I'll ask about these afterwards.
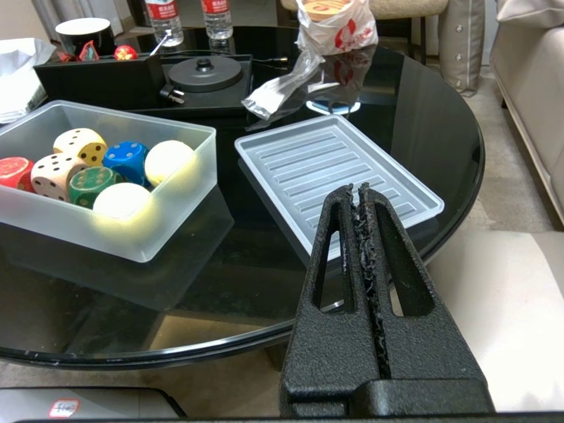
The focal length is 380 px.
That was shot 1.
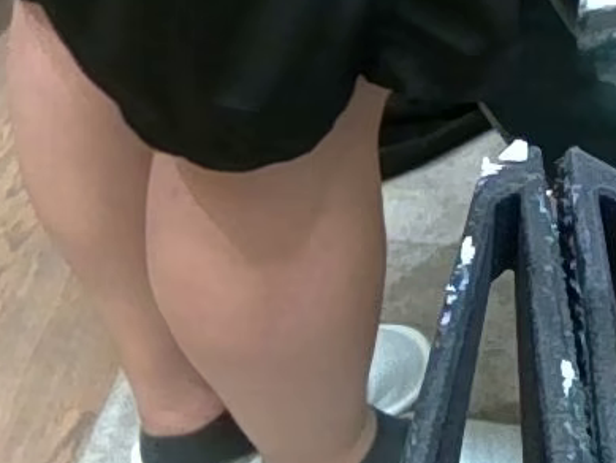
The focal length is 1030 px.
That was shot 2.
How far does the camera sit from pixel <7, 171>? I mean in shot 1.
0.463 m
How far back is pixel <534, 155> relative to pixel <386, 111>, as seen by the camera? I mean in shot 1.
0.376 m
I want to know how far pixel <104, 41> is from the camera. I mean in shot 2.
0.444 m
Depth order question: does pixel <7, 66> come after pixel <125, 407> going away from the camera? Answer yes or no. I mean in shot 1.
Yes
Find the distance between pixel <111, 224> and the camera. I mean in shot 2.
0.712 m
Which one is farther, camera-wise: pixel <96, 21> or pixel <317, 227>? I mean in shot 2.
Pixel <317, 227>
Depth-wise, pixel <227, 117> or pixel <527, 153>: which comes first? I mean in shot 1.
Pixel <227, 117>
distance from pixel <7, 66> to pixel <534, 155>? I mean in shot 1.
1.231 m
